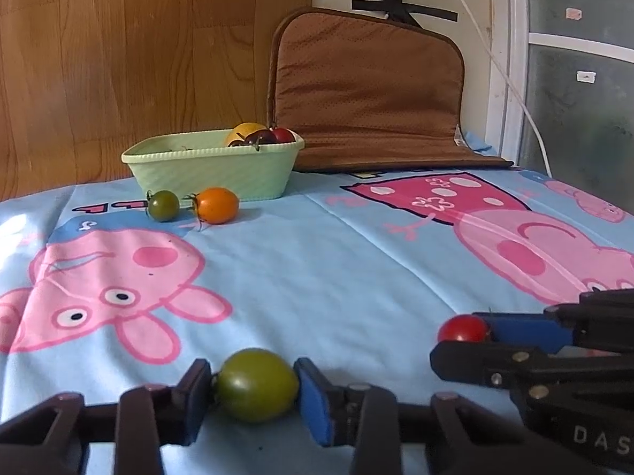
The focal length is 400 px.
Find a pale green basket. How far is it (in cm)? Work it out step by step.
Position in the image: (181, 163)
Endpoints: (122, 160), (292, 167)
Size in the image = √((292 − 122)² + (167 − 160)²) = 170 px
Actual size ≈ 15.6 cm
Distance from the camera = focal length × actual size ÷ size in the image = 400 × 15.6 ÷ 170 = 36.7 cm
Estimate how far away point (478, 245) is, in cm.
27.4
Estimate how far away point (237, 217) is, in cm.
32.6
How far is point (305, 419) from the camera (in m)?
0.133
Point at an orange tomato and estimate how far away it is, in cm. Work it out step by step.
Position in the image: (216, 204)
Endpoints: (194, 205), (238, 205)
Size in the image = 238 − 194 = 44 px
Actual size ≈ 3.5 cm
Distance from the camera = focal length × actual size ÷ size in the image = 400 × 3.5 ÷ 44 = 31.8 cm
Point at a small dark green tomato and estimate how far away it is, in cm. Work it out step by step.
Position in the image: (254, 385)
Endpoints: (221, 369), (292, 404)
Size in the image = √((292 − 221)² + (404 − 369)²) = 79 px
Actual size ≈ 2.8 cm
Distance from the camera = focal length × actual size ÷ size in the image = 400 × 2.8 ÷ 79 = 14.2 cm
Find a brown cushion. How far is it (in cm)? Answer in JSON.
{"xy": [371, 91], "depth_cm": 56.4}
